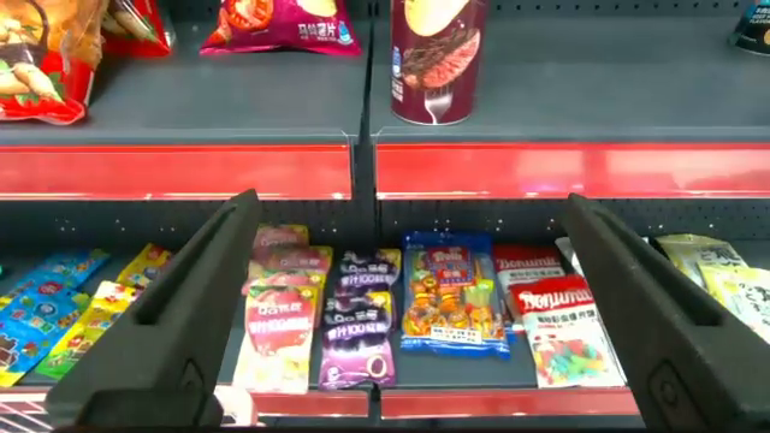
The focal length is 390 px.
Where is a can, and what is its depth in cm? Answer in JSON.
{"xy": [437, 25], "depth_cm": 24.0}
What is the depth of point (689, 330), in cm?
7.6
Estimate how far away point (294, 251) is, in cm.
72.4
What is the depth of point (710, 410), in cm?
6.9
